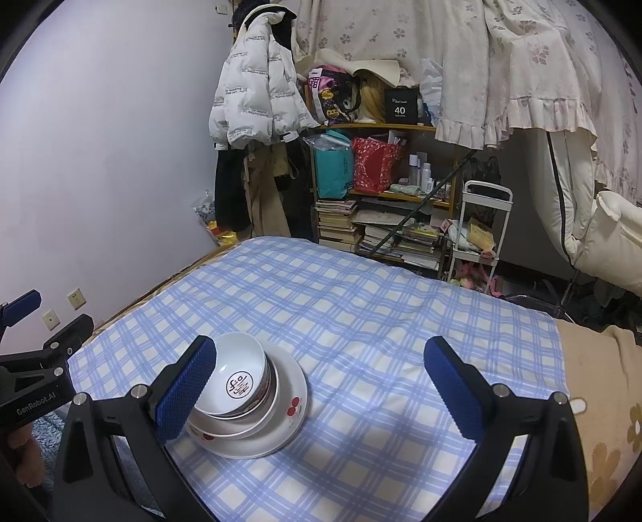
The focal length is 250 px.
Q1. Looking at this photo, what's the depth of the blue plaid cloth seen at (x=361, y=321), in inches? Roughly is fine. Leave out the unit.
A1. 17

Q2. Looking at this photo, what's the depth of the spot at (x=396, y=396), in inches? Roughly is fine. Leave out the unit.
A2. 12

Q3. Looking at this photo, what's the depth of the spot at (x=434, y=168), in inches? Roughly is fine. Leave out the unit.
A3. 42

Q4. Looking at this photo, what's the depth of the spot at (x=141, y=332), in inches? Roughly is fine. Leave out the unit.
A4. 16

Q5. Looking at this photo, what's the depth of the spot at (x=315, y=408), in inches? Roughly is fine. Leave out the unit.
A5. 12

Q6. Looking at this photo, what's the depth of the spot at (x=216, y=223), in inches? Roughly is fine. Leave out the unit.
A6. 49

